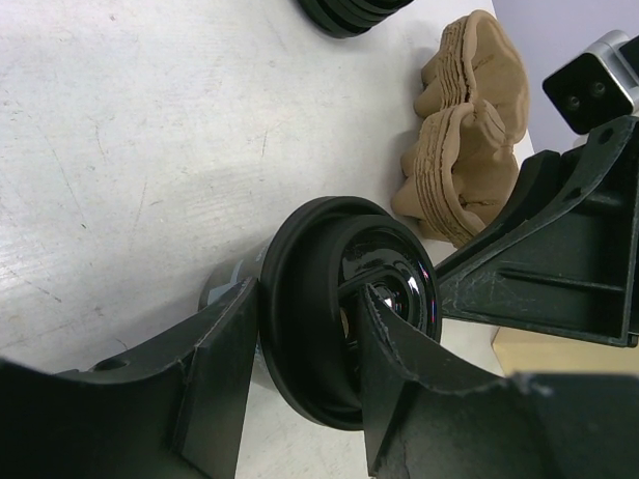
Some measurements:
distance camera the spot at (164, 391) 6.1 centimeters
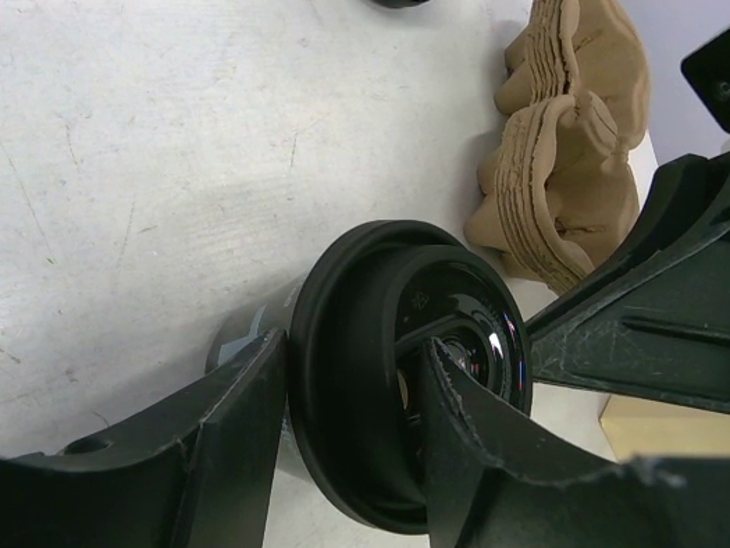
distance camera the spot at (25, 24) 18.6 centimeters
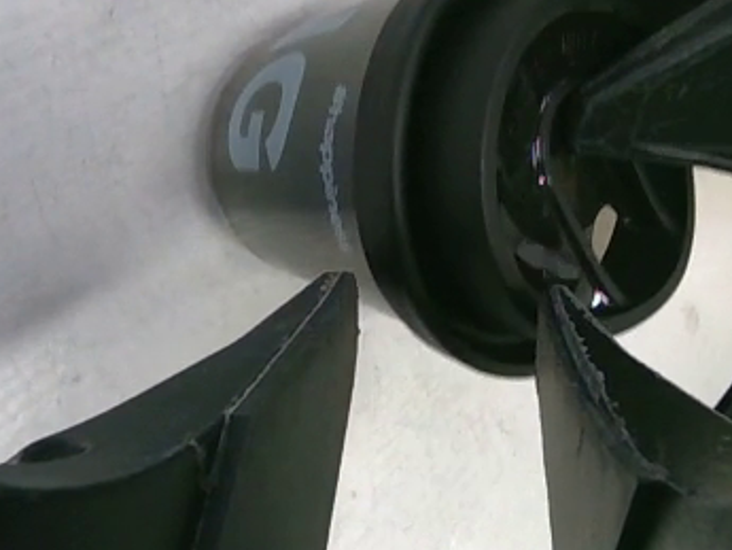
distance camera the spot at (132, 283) 21.7 centimeters
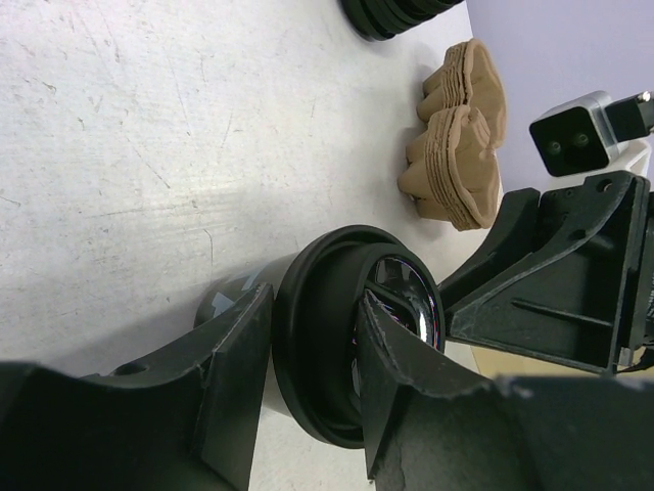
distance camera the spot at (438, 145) 34.3 centimeters
